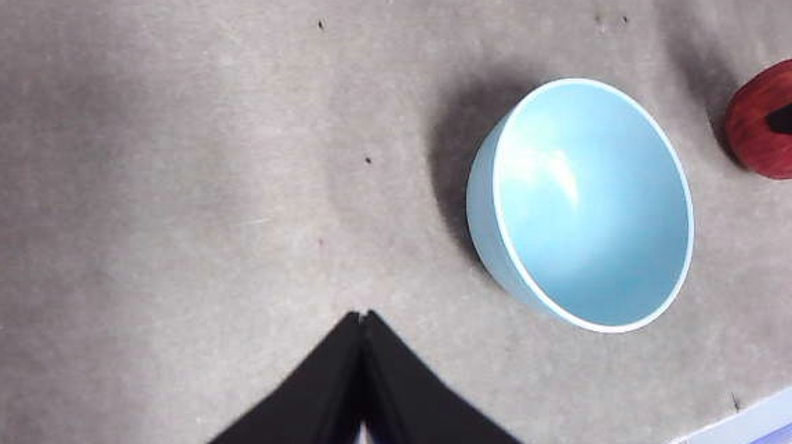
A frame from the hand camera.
<question>The apple - right of the hand or not?</question>
<answer>Yes.</answer>
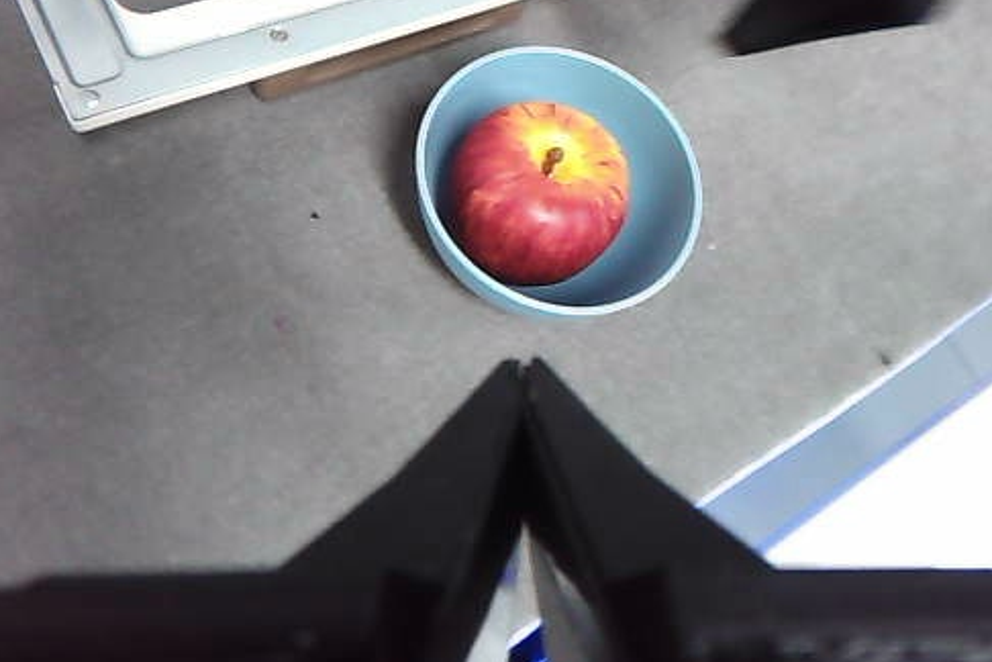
<question>The blue bowl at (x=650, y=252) - right of the hand or not?</question>
<answer>Yes.</answer>
